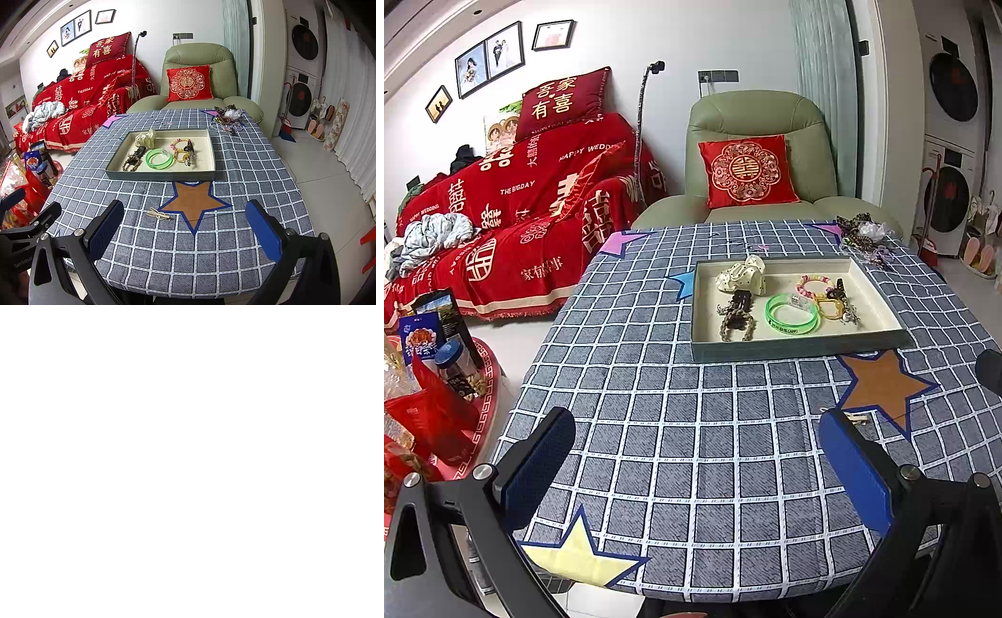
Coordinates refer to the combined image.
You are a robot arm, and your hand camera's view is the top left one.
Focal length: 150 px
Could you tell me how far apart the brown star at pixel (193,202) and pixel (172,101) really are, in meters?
1.103 meters

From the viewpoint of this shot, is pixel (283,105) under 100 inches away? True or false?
true

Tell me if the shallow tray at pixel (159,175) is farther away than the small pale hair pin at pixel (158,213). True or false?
true

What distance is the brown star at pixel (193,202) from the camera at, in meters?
0.307 meters

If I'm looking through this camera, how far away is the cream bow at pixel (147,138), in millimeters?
431 millimeters

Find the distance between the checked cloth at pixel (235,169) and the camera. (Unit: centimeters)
37.5 centimeters

